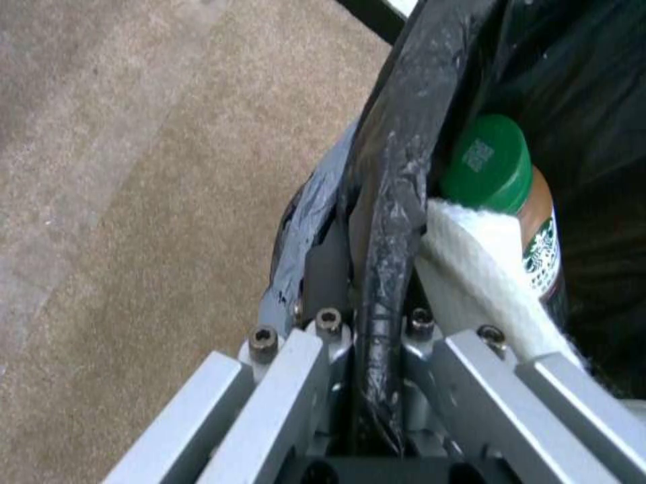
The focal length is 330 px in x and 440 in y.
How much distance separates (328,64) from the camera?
56.3cm

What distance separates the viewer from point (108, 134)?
0.388 meters

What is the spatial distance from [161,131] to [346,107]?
28.5cm

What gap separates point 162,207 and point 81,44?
196 millimetres

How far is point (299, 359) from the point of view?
82mm

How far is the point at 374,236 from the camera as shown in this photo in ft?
0.318

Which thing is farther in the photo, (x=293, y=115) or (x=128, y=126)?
(x=293, y=115)

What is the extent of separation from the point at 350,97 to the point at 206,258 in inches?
12.72

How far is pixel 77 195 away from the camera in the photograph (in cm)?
35.5

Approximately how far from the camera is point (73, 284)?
0.330 meters

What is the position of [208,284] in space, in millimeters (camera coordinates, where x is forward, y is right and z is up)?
(380, -131, -38)

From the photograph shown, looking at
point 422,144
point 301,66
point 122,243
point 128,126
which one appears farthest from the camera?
point 301,66

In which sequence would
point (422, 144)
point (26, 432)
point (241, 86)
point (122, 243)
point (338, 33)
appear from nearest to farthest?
point (422, 144), point (26, 432), point (122, 243), point (241, 86), point (338, 33)

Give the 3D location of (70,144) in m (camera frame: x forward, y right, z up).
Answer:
(0.368, -0.285, 0.082)

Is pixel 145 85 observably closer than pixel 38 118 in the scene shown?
No

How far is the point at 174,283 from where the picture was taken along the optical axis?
366 mm

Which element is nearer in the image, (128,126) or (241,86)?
(128,126)

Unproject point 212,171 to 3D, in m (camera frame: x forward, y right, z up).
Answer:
(0.422, -0.141, 0.067)

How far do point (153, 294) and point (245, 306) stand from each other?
10.0cm

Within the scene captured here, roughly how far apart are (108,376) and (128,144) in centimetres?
20.3

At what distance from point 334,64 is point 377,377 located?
1.781 feet

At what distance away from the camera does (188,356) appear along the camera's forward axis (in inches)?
13.81

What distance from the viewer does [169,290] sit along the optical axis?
0.362 meters
